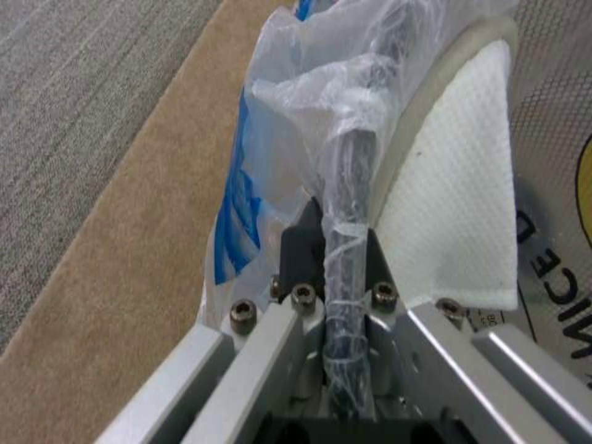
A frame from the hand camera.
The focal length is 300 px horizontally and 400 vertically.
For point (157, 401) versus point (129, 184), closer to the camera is point (157, 401).
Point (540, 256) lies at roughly 20.4 centimeters from the camera.
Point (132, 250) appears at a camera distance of 39.3 centimeters.
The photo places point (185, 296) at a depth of 37.8 centimeters.
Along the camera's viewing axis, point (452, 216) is 15.3 centimeters out.
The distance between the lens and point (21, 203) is 40.0 centimeters.
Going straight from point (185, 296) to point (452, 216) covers 32.1 centimeters.
